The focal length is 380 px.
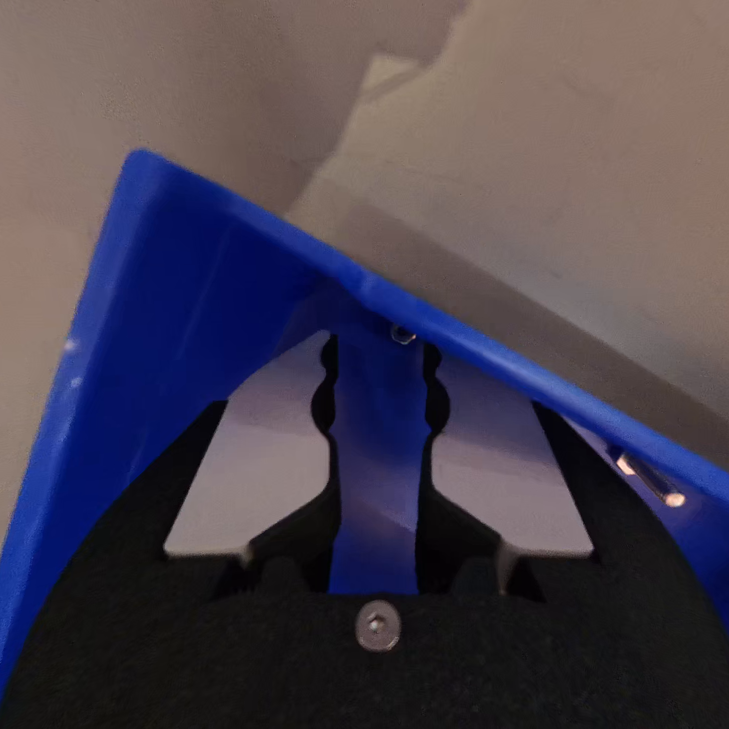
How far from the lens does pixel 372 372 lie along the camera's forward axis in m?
0.167

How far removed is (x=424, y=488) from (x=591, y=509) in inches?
1.17

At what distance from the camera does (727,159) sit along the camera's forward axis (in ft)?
0.419

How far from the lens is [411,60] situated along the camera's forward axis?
5.08 inches

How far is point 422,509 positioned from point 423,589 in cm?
16.4

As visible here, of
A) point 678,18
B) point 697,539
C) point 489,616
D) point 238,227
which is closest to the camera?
point 489,616

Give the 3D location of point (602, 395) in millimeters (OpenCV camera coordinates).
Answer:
(105, 14, 162)

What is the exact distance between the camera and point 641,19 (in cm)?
11.8

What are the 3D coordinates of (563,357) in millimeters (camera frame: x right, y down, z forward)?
(86, -3, 158)

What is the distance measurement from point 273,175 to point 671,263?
0.158m

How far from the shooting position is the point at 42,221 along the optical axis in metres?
0.162

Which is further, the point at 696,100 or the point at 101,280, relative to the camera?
the point at 696,100

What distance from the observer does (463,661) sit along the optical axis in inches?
1.79

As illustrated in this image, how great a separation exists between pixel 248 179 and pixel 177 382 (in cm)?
9.2

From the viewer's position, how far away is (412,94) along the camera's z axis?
0.132 m

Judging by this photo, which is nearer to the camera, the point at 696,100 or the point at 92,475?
the point at 92,475

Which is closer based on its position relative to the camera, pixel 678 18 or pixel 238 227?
pixel 238 227

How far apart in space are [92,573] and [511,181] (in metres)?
0.159

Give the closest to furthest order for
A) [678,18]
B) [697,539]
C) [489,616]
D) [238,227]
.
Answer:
[489,616]
[238,227]
[678,18]
[697,539]

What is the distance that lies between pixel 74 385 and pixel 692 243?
19.4 cm

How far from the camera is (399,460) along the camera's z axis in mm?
181

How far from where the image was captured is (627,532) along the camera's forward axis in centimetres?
6.2

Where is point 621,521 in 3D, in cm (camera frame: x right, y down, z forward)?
(4.5, 2.7, 6.3)
